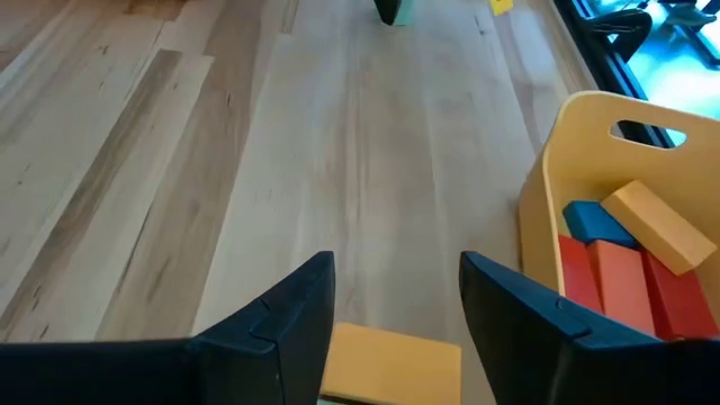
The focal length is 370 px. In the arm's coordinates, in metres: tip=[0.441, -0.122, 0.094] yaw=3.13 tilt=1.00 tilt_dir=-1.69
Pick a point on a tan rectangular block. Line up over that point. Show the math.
Tan rectangular block: pixel (389, 362)
Spot straight below the gripper: (364, 336)
Offset right in the image: about 0.011 m
Offset up in the image: about -0.011 m
Image right, in the arm's axes = (cos(yaw), sin(yaw)) = (cos(3.13), sin(3.13)) = (-1.000, 0.012)
Image up, in the arm's axes = (-sin(yaw), cos(yaw)) = (-0.012, -1.000)
Move = offset right * image right + offset up * image up = 0.011 * (-1.000, 0.012) + (-0.011) * (-0.012, -1.000) = (-0.011, 0.011) m
Target = tip + move = (0.441, -0.122) + (-0.011, 0.011) = (0.430, -0.111) m
Distance to move = sqrt((-0.011)^2 + 0.011^2) = 0.016 m
Lined up to begin with (within 0.02 m)? 0.016 < 0.02, so yes
